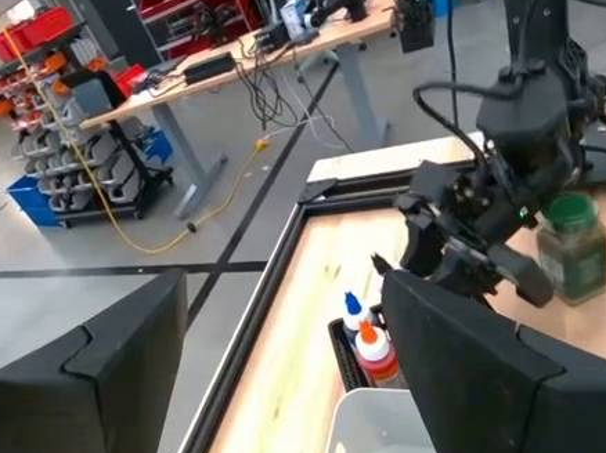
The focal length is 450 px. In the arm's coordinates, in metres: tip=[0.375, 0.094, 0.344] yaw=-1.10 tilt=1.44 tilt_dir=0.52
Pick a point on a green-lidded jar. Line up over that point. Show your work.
Green-lidded jar: pixel (572, 243)
Where the gripper would land: below the image
Offset right in the image: about 0.207 m
Offset up in the image: about 0.259 m
Image right, in the arm's axes = (cos(yaw), sin(yaw)) = (cos(-1.10), sin(-1.10)) = (0.454, -0.891)
Image up, in the arm's axes = (-sin(yaw), cos(yaw)) = (0.891, 0.454)
Move = offset right * image right + offset up * image up = 0.207 * (0.454, -0.891) + 0.259 * (0.891, 0.454) = (0.325, -0.067) m
Goal = tip + move = (0.375, 0.094) + (0.325, -0.067) = (0.700, 0.027) m
Length of the move = sqrt(0.325^2 + (-0.067)^2) = 0.332 m
Already lined up (within 0.02 m)? 0.332 >= 0.02, so no
